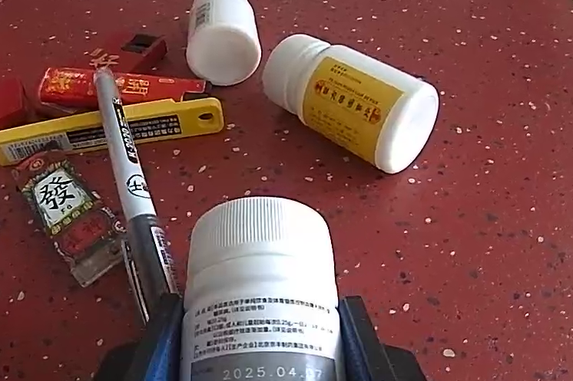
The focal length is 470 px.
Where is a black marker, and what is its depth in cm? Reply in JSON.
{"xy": [134, 192], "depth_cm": 15.2}
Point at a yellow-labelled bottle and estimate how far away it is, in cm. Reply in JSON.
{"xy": [353, 104], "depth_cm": 15.6}
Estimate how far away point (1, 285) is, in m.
0.150
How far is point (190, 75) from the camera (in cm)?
22.3
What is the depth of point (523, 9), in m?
0.256
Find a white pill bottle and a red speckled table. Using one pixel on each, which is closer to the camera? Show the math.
White pill bottle: at (261, 338), depth: about 8.4 cm
Red speckled table: at (526, 277), depth: about 13.8 cm
Compare the depths: 8.4 < 13.8
Closer to the camera: white pill bottle
